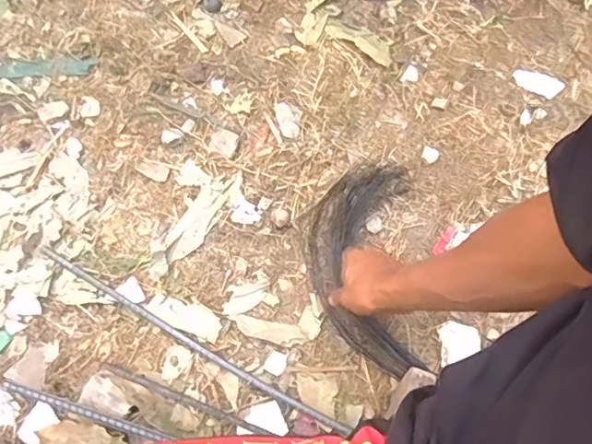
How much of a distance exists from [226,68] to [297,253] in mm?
367

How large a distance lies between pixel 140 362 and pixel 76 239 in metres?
0.211

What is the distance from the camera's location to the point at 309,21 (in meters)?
0.993

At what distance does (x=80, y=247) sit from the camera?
77.4 centimetres

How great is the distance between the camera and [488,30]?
0.994 meters

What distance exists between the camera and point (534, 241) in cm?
39.1

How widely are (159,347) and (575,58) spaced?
0.883 meters

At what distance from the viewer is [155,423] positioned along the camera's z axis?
654mm

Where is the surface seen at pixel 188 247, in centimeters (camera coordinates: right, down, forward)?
(-16.1, 3.8, 78.9)

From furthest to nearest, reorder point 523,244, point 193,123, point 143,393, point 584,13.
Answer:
point 584,13 → point 193,123 → point 143,393 → point 523,244

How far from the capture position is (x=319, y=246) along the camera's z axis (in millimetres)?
784

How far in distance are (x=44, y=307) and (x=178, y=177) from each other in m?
0.271

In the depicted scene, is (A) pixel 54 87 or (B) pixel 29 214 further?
(A) pixel 54 87

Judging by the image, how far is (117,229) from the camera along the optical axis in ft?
2.612

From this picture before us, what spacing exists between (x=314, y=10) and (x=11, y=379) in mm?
798

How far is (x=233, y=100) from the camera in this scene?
0.906 m

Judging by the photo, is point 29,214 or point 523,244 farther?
point 29,214

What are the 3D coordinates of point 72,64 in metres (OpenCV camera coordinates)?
(-0.394, -0.279, 0.929)

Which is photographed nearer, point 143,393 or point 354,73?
point 143,393

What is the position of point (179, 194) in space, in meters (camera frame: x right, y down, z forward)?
(-0.183, -0.043, 0.827)

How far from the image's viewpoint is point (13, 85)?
0.906 m

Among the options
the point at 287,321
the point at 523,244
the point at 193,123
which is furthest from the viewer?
the point at 193,123

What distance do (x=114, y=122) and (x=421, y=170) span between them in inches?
20.36
